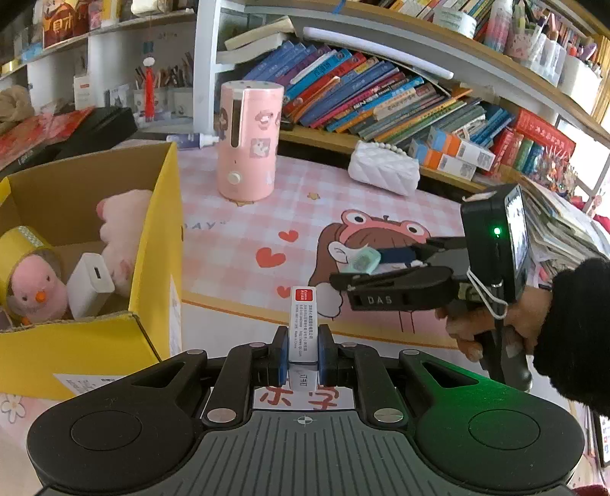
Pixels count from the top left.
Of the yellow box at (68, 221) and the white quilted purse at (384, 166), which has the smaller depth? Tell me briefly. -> It's the yellow box.
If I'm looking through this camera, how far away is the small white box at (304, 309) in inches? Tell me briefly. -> It's 5 inches away.
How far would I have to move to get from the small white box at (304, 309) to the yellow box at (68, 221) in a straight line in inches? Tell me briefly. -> About 12 inches.
